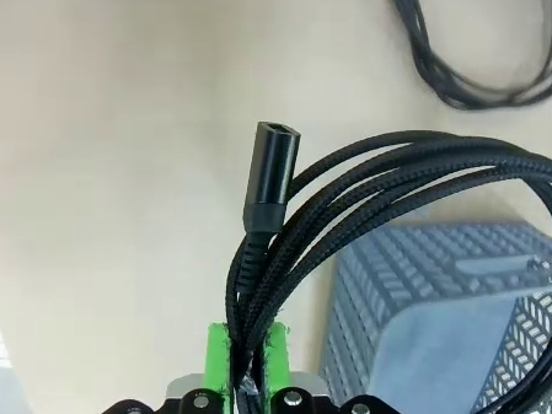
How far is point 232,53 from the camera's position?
285 mm

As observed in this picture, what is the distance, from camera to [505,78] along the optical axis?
318mm

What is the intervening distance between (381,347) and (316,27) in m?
0.21

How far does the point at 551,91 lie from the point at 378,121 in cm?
15.1

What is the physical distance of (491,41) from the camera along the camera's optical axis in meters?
0.30

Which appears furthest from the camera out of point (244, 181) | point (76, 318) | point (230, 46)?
point (76, 318)

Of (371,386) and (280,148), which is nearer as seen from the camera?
(280,148)

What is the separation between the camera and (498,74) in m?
0.32

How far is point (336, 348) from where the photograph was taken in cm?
33.7

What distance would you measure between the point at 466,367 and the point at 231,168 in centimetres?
32.5

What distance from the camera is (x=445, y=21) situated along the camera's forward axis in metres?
0.29

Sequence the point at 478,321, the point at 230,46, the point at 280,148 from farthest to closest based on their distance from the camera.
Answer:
the point at 478,321
the point at 230,46
the point at 280,148

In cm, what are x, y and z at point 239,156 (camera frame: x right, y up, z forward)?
(-2.6, 3.6, 31.3)

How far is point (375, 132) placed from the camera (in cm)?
32.0

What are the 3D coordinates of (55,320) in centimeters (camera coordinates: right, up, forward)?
(-18.8, -9.6, 34.1)

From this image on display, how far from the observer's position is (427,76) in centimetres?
30.3

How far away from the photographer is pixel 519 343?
387 mm

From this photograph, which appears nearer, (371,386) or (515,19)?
(371,386)

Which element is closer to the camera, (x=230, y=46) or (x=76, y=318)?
(x=230, y=46)

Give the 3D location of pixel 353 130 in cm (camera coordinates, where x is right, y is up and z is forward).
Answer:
(5.6, 5.5, 31.8)

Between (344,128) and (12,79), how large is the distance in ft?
0.79

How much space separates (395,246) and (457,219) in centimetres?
8.9

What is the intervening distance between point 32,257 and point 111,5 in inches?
7.95
